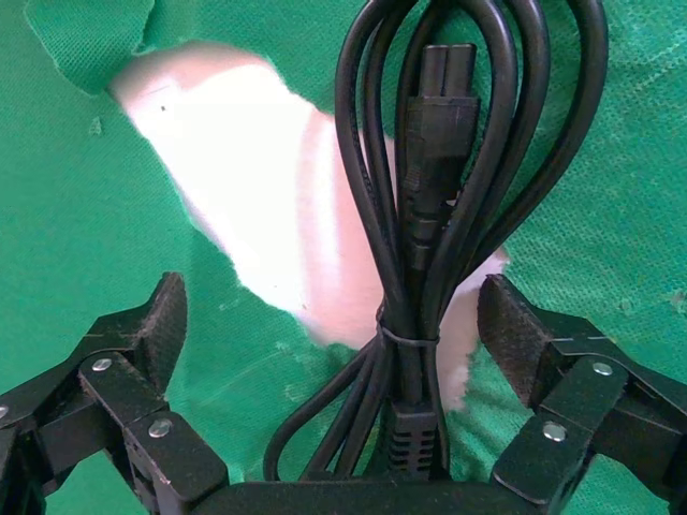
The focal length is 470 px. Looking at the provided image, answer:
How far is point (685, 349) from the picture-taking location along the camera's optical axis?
15.2 cm

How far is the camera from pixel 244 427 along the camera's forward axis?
0.22 m

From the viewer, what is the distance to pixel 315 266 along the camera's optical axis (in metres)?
0.18

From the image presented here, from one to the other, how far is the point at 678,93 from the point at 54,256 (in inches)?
9.75

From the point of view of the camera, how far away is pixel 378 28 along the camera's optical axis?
0.13 m

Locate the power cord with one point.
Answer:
(426,214)

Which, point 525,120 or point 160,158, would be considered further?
point 160,158

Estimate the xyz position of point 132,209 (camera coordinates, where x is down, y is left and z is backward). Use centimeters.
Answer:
(-2.0, 9.0, -19.2)

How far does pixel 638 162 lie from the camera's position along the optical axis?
140 millimetres

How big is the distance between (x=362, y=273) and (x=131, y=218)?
102mm

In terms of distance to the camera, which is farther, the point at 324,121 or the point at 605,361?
the point at 324,121

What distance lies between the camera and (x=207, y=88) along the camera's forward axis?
165 mm

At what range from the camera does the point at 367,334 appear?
18.1 centimetres

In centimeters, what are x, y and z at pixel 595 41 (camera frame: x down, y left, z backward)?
(-5.4, -6.3, -12.3)

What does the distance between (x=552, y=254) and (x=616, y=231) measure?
0.02m

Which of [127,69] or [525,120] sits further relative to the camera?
[127,69]

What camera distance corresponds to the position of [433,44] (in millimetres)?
136

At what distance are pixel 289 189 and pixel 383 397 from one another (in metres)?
0.08
